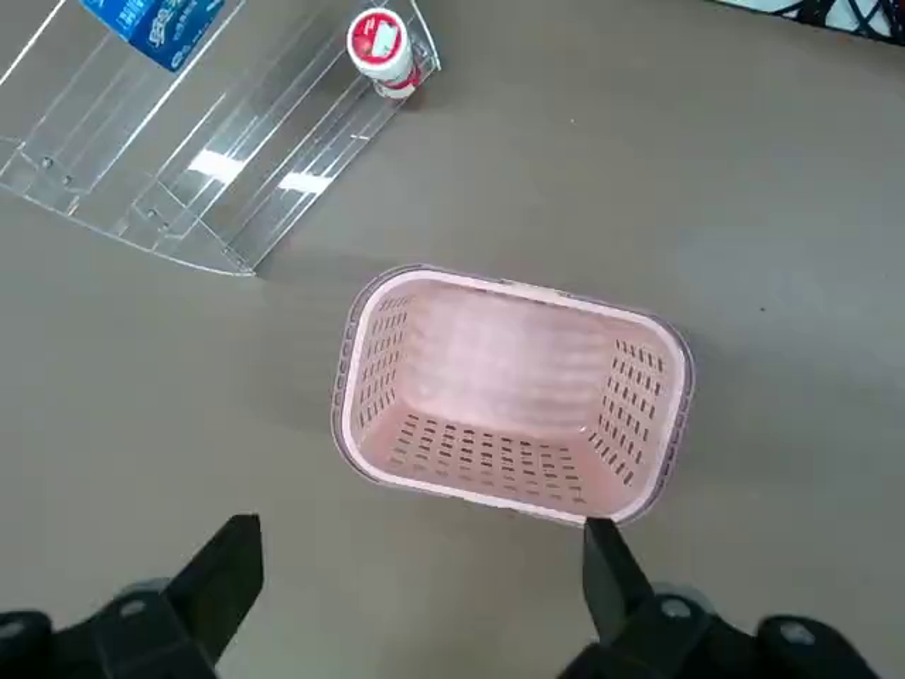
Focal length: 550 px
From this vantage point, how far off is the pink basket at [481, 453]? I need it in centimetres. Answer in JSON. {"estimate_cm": 58.7}
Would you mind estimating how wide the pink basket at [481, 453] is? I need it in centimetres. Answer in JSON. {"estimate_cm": 20.0}
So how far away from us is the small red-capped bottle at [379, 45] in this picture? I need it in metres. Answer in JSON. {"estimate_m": 0.483}
